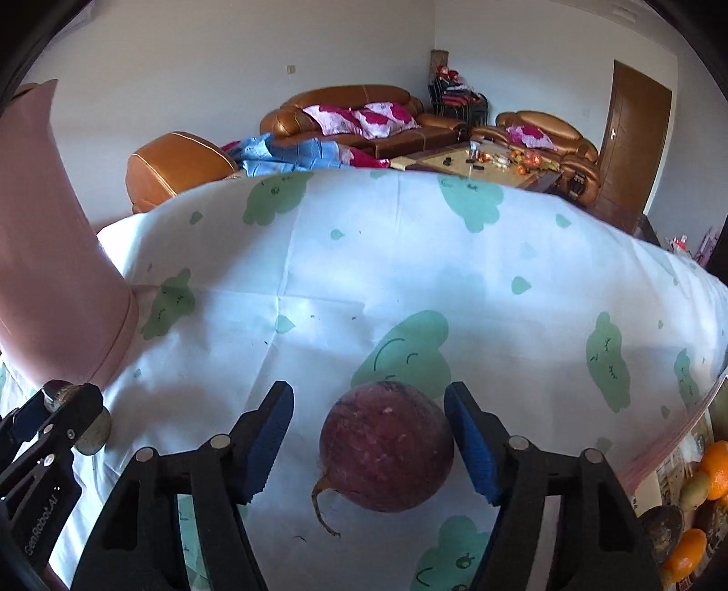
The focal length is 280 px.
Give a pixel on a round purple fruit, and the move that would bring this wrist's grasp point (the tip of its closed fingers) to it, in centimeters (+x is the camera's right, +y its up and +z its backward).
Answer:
(387, 448), offset (0.5, -0.4, 5.2)

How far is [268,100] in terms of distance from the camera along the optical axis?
5.965ft

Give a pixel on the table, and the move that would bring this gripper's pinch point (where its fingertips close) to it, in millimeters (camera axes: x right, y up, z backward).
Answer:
(220, 326), offset (-97, 28, -36)

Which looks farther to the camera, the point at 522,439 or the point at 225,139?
the point at 225,139

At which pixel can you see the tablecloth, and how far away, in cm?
(410, 282), 16.4 cm

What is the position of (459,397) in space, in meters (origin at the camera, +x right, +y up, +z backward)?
(0.033, -0.030, -0.094)

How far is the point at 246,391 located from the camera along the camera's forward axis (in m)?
0.138

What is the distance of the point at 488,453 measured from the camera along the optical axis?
0.067 m

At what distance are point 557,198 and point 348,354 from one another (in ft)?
0.617

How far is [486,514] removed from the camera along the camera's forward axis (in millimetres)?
92

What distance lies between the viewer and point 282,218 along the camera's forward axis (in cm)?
17.2

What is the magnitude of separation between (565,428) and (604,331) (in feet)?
0.274

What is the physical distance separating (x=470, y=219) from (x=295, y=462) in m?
0.166

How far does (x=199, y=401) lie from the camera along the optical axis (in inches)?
5.13

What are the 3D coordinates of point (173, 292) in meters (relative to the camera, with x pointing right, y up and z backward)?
(-0.148, 0.016, -0.176)

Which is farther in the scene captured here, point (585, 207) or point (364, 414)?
point (585, 207)

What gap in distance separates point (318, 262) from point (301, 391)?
7.7 centimetres

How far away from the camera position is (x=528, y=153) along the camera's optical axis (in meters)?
1.492

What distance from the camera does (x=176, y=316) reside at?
0.548 feet

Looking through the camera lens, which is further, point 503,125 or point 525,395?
point 503,125
